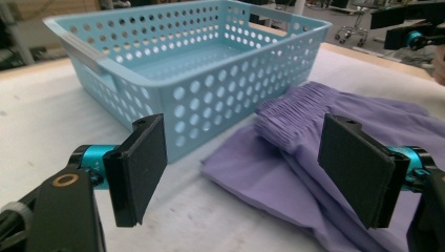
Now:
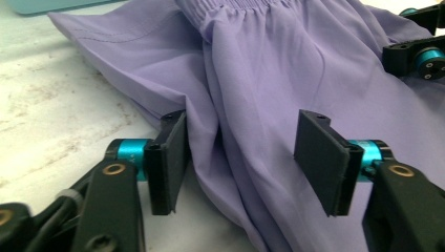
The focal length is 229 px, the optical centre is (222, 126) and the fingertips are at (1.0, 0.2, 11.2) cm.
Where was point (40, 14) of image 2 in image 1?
[177, 159]
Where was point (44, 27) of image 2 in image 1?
[183, 167]
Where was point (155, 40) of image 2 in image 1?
[250, 157]
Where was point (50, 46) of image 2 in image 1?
[192, 178]
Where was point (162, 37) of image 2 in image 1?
[253, 154]
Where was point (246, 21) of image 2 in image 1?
[307, 135]
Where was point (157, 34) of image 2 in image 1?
[250, 153]
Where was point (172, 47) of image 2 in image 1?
[262, 159]
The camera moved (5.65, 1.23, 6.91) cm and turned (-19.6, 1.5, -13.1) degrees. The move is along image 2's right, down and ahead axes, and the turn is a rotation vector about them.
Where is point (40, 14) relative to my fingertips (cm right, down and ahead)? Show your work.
Match in image 1: (177, 159)
Lens distortion: small
With the camera's turn undone = (177, 159) rotated by (19.6, -1.5, 13.1) degrees = (173, 68)
Disparity in x = 173 - 40 = 133 px
Pixels from centre = 173 - 222 = -49 px
Depth = (focal length * move right - pixels from centre * move ahead) / disparity = (229 * 5.65 - (-49) * 6.91) / 133 = (1293.85 - (-338.59)) / 133 = 1632.44 / 133 = 12.3 cm
Right of the camera: about -9.9 cm
Down from the camera: about -6.1 cm
Offset = (right, down, depth) - fingertips = (-9.9, -6.1, 12.3) - (1.0, 0.2, 11.2) = (-10.9, -6.3, 1.1) cm
If I closed now, would that point be between the fingertips? no
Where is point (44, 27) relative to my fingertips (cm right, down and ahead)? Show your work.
Match in image 1: (183, 167)
Lens distortion: small
With the camera's turn undone = (183, 167) rotated by (19.6, -1.5, 13.1) degrees = (177, 78)
Disparity in x = 177 - 44 = 133 px
Pixels from centre = 177 - 222 = -45 px
Depth = (focal length * move right - pixels from centre * move ahead) / disparity = (229 * 5.65 - (-45) * 6.91) / 133 = (1293.85 - (-310.95)) / 133 = 1604.8 / 133 = 12.1 cm
Right of the camera: about -9.6 cm
Down from the camera: about -5.2 cm
Offset = (right, down, depth) - fingertips = (-9.6, -5.2, 12.1) - (1.0, 0.2, 11.2) = (-10.6, -5.4, 0.9) cm
If I closed now, would that point be between the fingertips? no
